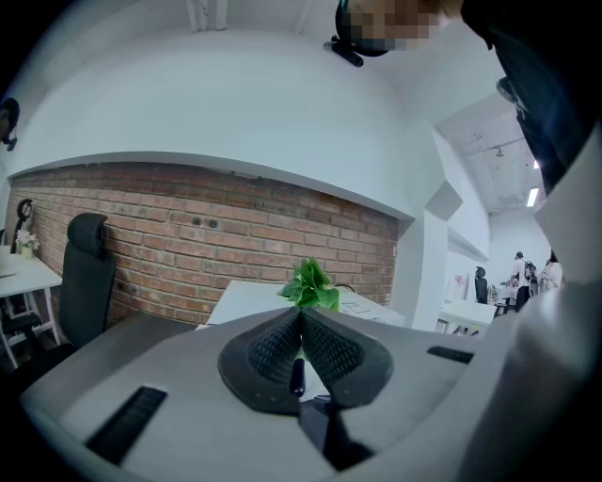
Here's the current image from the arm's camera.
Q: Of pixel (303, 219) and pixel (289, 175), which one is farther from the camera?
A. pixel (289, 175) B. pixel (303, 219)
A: B. pixel (303, 219)
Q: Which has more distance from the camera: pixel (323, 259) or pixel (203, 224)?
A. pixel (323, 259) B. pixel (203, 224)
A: A. pixel (323, 259)
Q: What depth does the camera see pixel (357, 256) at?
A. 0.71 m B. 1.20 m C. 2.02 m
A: A. 0.71 m
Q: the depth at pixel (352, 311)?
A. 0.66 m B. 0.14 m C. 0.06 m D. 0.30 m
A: D. 0.30 m
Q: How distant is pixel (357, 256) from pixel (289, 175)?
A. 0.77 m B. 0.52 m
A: B. 0.52 m
